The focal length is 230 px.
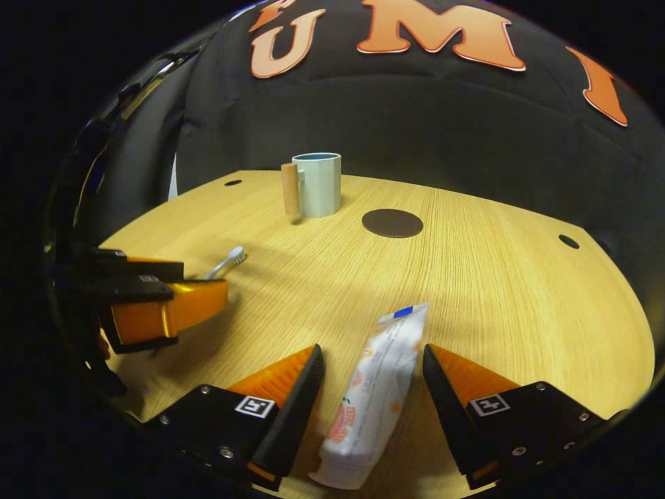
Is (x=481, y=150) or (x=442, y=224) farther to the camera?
(x=481, y=150)

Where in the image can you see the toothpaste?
(371,395)

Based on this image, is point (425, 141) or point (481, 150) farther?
point (425, 141)

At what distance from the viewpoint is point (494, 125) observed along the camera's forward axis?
0.291 meters

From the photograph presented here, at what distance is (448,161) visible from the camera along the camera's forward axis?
0.409 m

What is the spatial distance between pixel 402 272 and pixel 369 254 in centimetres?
4.8

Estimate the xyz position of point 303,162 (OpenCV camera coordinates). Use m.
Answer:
(-0.047, -0.141, 0.297)

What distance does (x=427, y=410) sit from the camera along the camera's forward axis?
0.096m

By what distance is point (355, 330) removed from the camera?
0.539ft

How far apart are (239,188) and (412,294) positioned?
1.765 feet

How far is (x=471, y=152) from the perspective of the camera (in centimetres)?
36.5

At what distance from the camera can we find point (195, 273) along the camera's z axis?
0.797 feet

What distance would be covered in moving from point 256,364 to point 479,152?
541 mm

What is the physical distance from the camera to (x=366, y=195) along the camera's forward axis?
0.427 m

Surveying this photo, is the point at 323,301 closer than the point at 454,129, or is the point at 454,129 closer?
the point at 323,301

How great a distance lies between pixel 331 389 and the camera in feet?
0.401

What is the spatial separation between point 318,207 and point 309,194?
0.091 feet

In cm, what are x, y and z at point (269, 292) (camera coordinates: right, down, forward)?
(-6.4, 4.7, 21.0)
